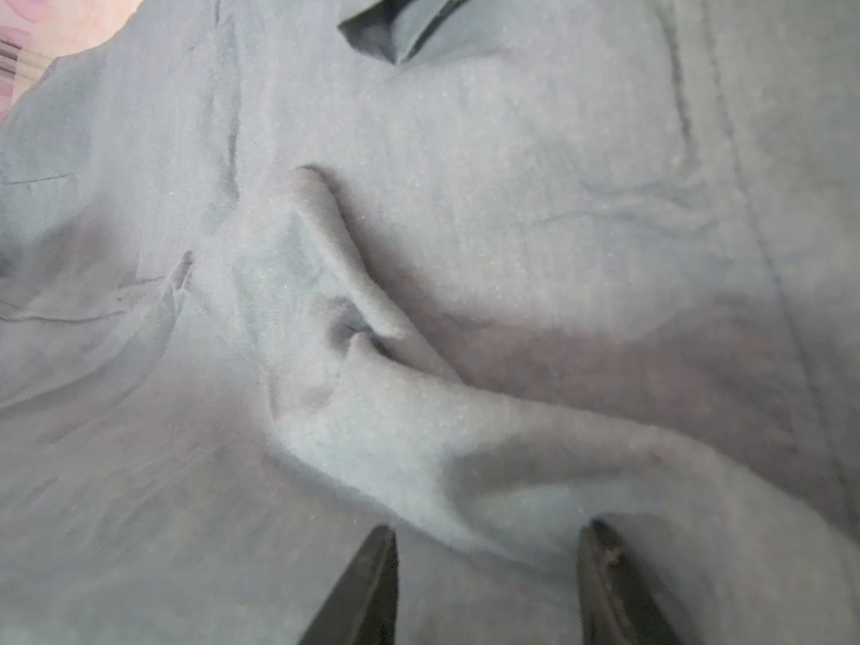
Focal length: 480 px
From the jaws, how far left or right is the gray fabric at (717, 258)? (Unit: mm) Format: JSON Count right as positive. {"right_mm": 46}
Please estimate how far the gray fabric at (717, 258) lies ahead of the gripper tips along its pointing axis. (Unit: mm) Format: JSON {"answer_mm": 21}
